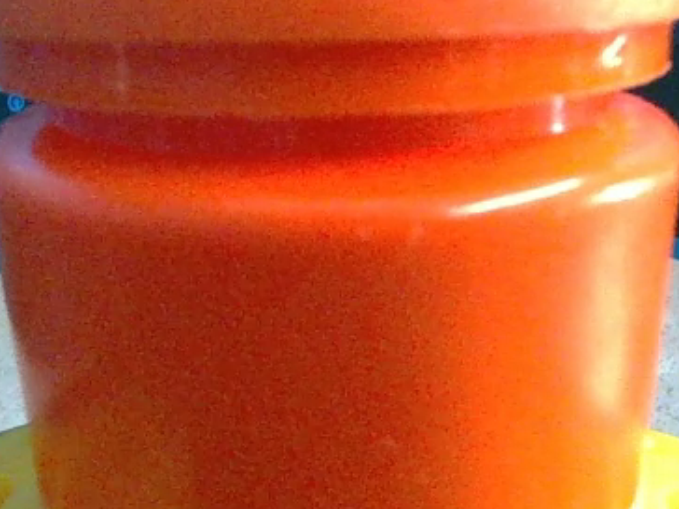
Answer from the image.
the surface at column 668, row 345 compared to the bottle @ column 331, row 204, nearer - the bottle @ column 331, row 204
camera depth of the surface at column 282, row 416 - 47 mm
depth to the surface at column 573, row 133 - 50 mm
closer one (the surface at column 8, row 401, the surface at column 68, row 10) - the surface at column 68, row 10
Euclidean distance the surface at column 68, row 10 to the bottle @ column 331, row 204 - 20 mm
